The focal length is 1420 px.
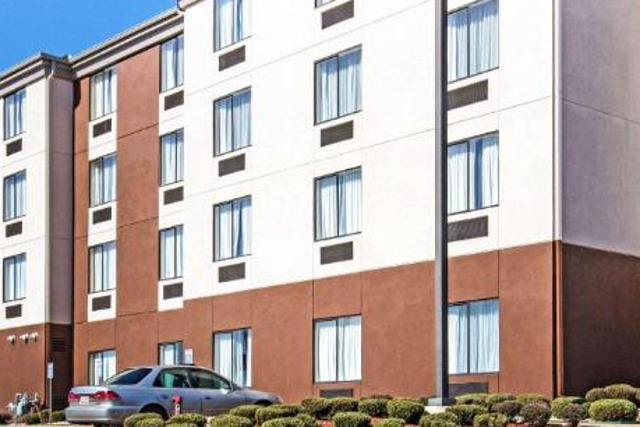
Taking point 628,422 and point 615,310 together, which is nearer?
point 628,422

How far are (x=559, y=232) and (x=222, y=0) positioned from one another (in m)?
16.7

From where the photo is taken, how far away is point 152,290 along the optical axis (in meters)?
47.1

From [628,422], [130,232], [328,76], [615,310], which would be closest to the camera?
[628,422]

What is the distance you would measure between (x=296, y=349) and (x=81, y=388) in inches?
406

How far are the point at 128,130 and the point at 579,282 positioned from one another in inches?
902

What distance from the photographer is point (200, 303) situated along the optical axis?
43.4 metres

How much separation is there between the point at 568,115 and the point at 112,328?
23269 millimetres

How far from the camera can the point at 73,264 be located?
172 feet

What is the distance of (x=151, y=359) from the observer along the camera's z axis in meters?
46.4

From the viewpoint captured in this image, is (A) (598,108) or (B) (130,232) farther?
(B) (130,232)

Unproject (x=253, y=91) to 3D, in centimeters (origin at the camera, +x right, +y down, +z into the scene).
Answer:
(-193, -353, 4114)

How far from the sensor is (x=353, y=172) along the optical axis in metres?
36.8

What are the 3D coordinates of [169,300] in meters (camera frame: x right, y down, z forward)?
(-4.79, 2.77, 46.04)

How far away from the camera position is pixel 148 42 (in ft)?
159

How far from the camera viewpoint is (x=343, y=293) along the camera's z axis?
36718 millimetres

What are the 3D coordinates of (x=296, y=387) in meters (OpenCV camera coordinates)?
(-0.62, 4.64, 38.40)

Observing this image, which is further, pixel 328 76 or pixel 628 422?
pixel 328 76

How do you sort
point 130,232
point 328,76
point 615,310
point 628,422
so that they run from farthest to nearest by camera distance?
point 130,232 > point 328,76 > point 615,310 > point 628,422

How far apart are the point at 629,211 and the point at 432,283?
16.2 ft

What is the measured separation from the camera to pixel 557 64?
30445 mm

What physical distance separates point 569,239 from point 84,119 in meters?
26.5

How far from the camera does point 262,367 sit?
3984cm
